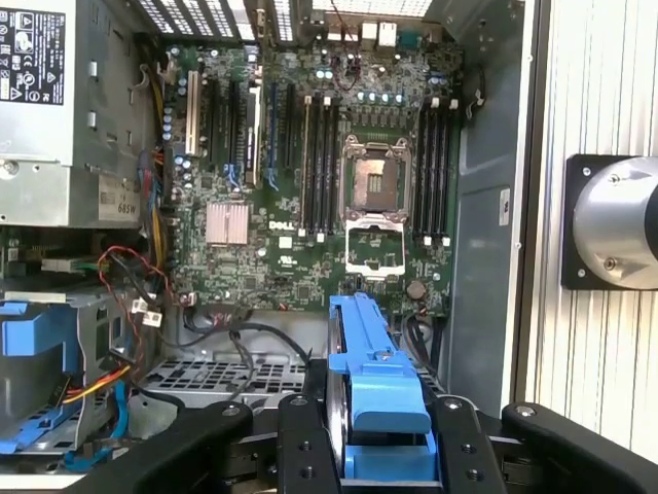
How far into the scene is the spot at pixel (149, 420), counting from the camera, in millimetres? It's about 371 millimetres away.
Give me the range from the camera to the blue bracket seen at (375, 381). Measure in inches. I'd estimate 4.1 inches.
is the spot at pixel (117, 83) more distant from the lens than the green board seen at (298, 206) no
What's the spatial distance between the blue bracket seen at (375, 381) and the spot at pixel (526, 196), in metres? 0.260 metres
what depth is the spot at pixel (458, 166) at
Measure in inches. Approximately 17.9 inches.
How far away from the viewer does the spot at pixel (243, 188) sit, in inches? Estimated at 17.5 inches.
